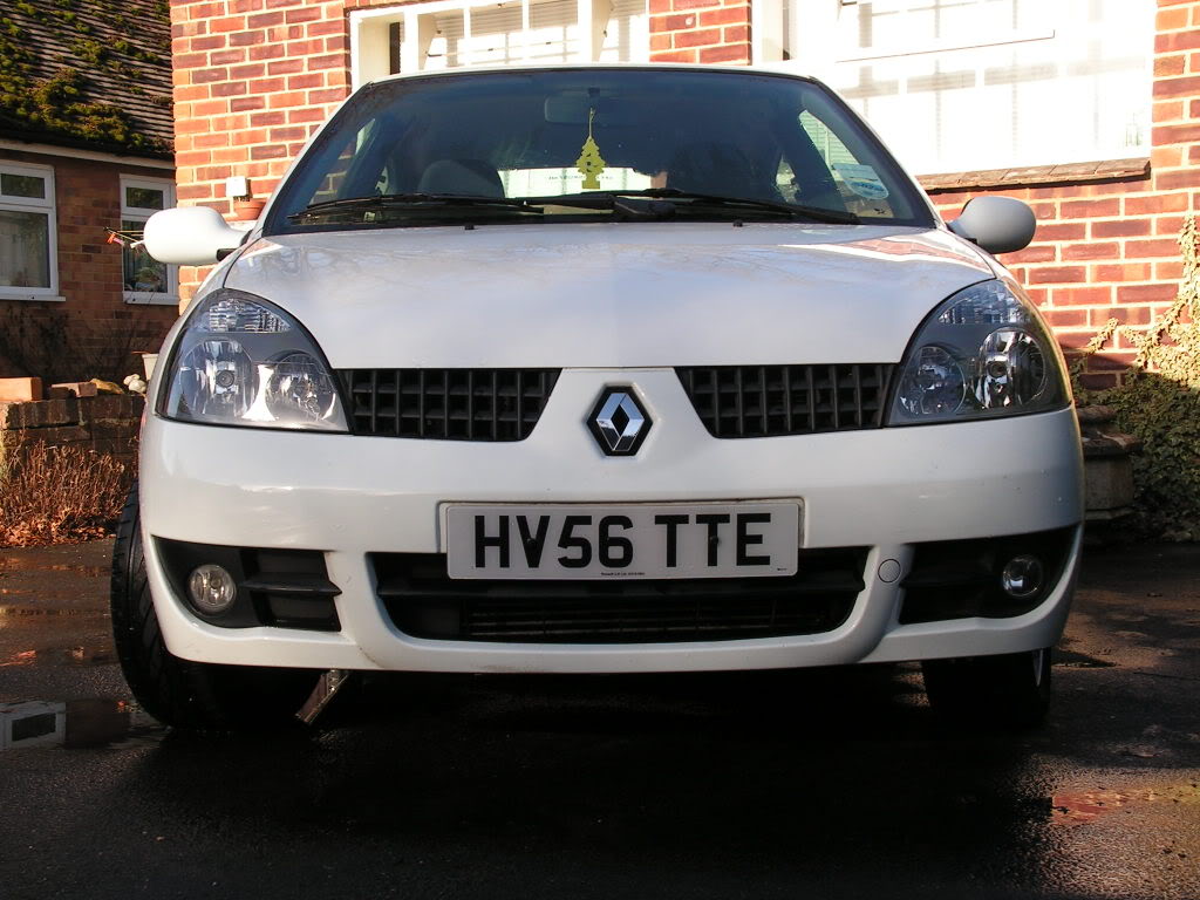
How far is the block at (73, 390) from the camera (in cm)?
910.0
